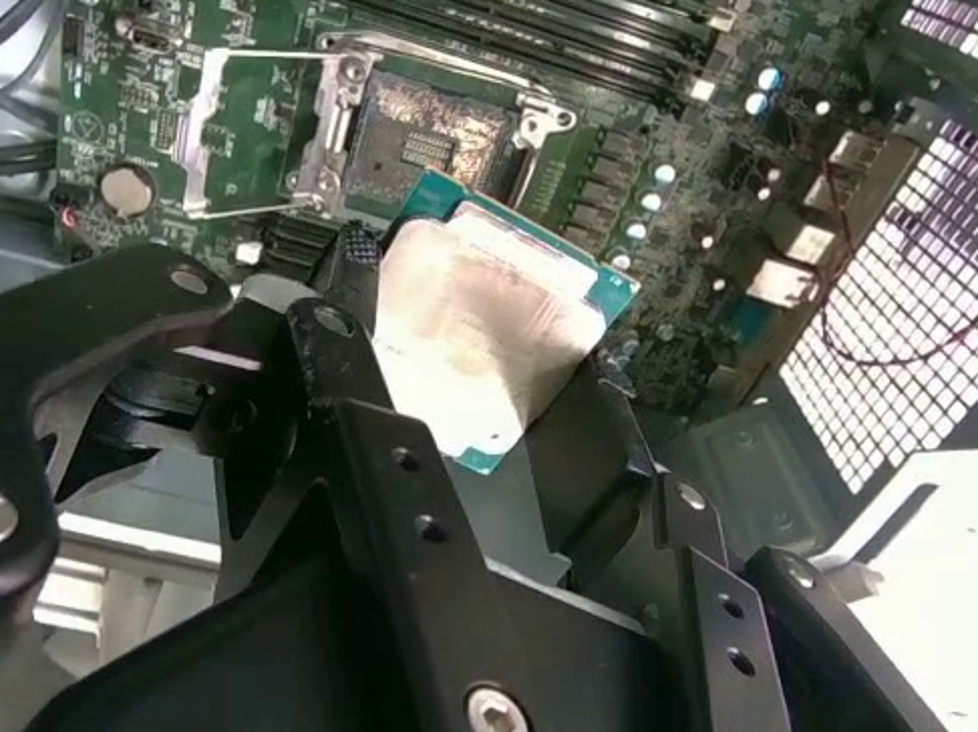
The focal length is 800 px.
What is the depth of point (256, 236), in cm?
32.4
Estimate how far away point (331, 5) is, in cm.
28.7
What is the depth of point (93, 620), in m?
0.46
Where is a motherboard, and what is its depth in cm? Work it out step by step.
Location: (632, 67)
Endpoints: (61, 154), (824, 154)
Apparent size = 824 − 61 = 763 px
Real size ≈ 30.2 cm
Depth = focal length × real size / apparent size = 800 × 30.2 / 763 = 31.7 cm
